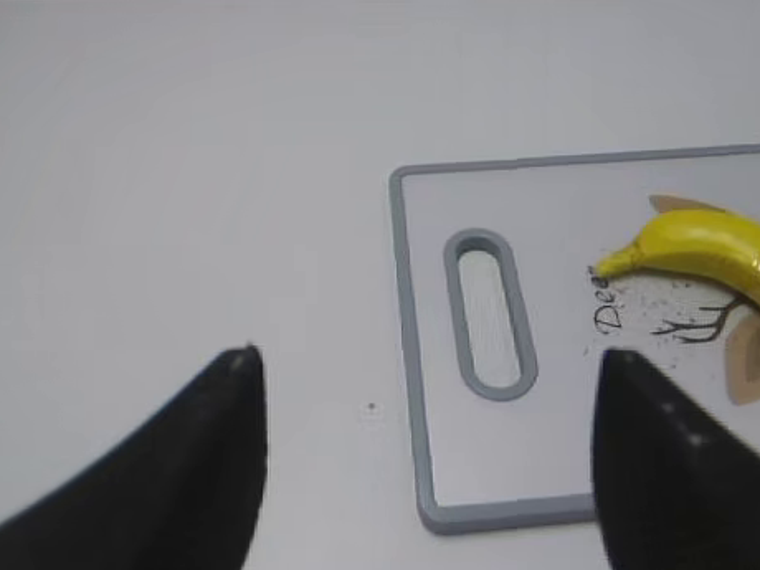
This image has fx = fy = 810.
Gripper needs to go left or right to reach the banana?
right
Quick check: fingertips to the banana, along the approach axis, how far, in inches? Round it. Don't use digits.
twelve inches
